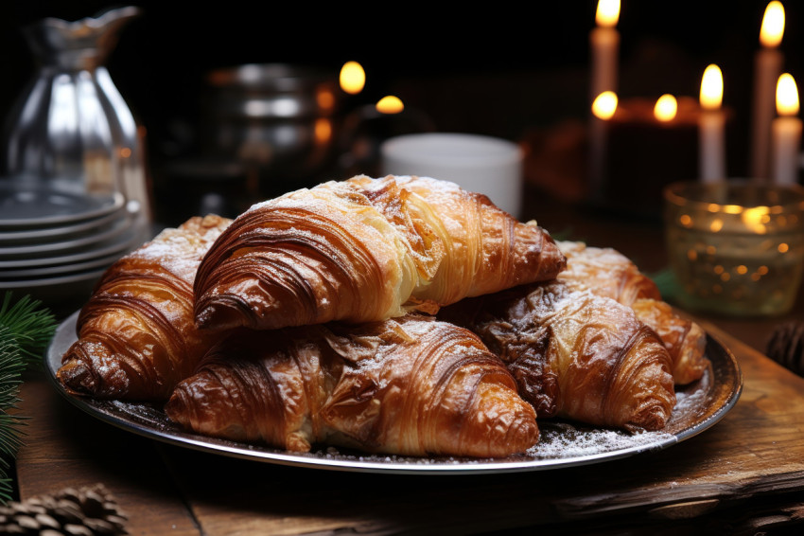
From where the camera is, is the white ceramic mug the more distant one compared to the golden baked croissant at column 358, row 390? Answer yes or no. -> yes
Depth-wise, which is further back, the metal serving plate or the lit candle at column 711, row 127? Use a full sentence. -> Comparing how far the metal serving plate and the lit candle at column 711, row 127 are from the camera, the farther is the lit candle.
What's the distance from my viewpoint to the stack of croissants at column 383, row 327? No need to be exact. Use a full sentence. -> As far as I can tell, the stack of croissants at column 383, row 327 is 61 centimetres from the camera.
Estimate the distance from the camera to pixel column 252, row 247. No need to be exact. Use a full sentence. -> Seen from the camera, pixel column 252, row 247 lies at a depth of 61 centimetres.
Along the viewing direction, how far away is pixel column 606, row 159? No need to be exact. Use a full sentence. -> The distance between the lens and pixel column 606, row 159 is 108 centimetres.
What's the distance to pixel column 337, row 200 from the camera position? No need to be exact. Use a full sentence. -> Looking through the camera, pixel column 337, row 200 is about 63 centimetres away.
What depth does the camera see pixel column 268, row 229 at? No need to be exact. Use a full sentence. -> Pixel column 268, row 229 appears at a camera distance of 61 centimetres.
